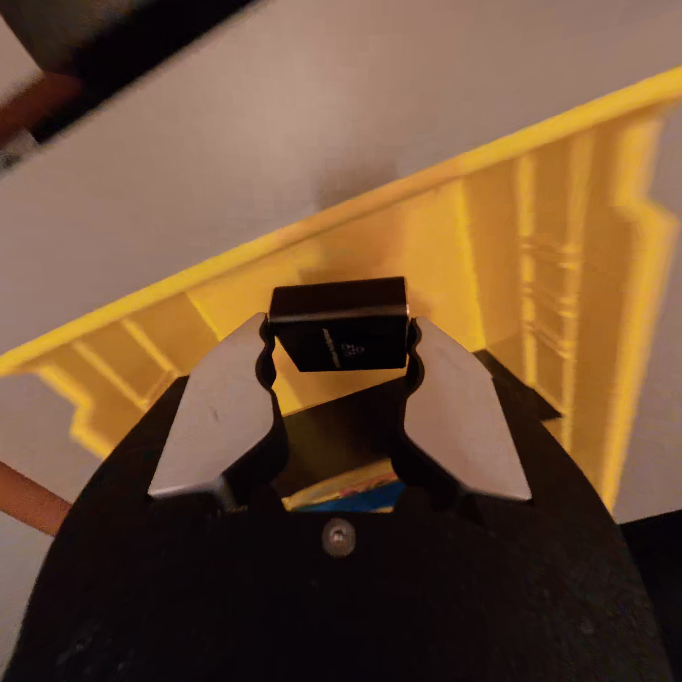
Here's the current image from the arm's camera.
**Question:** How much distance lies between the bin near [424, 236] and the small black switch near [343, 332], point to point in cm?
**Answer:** about 10 cm

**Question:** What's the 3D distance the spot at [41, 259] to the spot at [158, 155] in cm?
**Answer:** about 10 cm

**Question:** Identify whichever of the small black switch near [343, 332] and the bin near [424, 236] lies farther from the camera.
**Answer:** the bin

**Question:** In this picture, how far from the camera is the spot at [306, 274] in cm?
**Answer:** about 19 cm

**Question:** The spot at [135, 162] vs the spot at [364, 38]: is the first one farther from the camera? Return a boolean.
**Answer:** true

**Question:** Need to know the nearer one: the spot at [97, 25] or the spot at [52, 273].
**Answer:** the spot at [97, 25]

